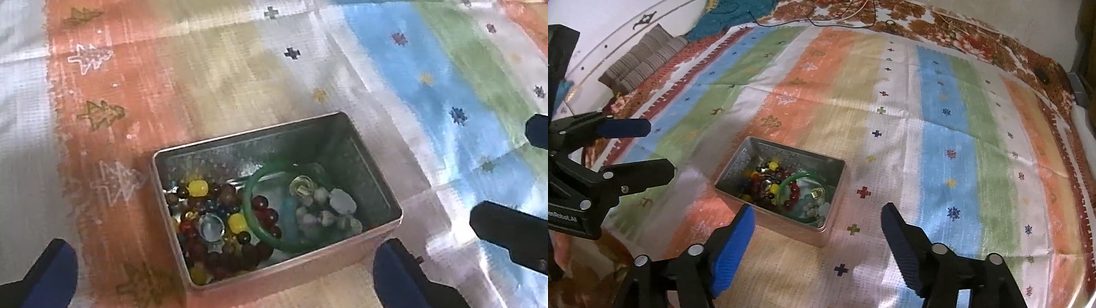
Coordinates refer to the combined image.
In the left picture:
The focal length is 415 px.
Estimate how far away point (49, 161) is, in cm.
30.4
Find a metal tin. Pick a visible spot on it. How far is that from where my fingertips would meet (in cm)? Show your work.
Where the fingertips would meet: at (223, 242), depth: about 13.1 cm
Metal tin: at (359, 157), depth: about 27.5 cm
Forward = object depth - fingertip depth = 27.5 - 13.1 = 14.4 cm
Right of the fingertips: about 9.4 cm
Down from the fingertips: about -1.9 cm
Straight-line distance = sqrt(forward^2 + right^2 + down^2) = sqrt(14.4^2 + 9.4^2 + (-1.9)^2) = 17.3 cm
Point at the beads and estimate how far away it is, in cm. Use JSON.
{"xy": [217, 231], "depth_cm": 28.8}
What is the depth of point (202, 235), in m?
0.29
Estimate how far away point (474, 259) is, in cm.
28.6
